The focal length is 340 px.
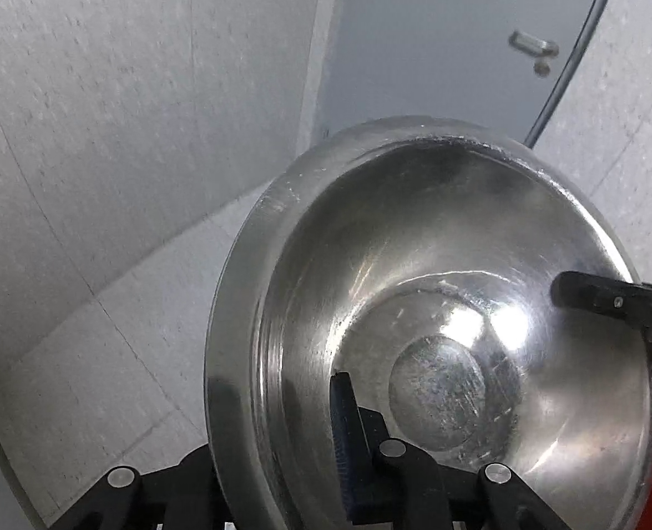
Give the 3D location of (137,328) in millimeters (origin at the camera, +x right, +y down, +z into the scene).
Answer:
(-623, 204, 1001)

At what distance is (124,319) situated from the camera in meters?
1.003

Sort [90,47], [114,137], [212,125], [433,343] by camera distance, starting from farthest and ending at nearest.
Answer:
[212,125] → [114,137] → [90,47] → [433,343]

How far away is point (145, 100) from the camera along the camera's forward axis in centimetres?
63.8

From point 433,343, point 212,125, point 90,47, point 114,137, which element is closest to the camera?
point 433,343

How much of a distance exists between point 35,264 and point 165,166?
442 millimetres

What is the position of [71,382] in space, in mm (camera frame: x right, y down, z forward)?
(-826, 371, 839)

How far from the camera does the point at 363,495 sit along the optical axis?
0.061 m

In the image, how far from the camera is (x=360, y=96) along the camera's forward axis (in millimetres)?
1180

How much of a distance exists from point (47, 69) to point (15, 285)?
1.805 ft

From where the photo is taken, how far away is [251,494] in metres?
0.062

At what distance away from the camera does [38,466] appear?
66.3cm

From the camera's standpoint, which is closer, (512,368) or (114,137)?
(512,368)

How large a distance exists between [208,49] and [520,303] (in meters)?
0.817

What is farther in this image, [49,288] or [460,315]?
[49,288]

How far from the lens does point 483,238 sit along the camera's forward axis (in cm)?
16.7

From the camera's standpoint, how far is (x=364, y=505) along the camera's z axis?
0.058 meters

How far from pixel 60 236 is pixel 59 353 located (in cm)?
48.2

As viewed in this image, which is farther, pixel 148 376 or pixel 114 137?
pixel 148 376

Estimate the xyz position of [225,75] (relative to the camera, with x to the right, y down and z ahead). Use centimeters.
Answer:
(-24.8, -49.1, 75.6)

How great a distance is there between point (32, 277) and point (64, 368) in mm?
388

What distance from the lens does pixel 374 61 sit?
1.075 metres

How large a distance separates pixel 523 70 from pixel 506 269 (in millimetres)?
905
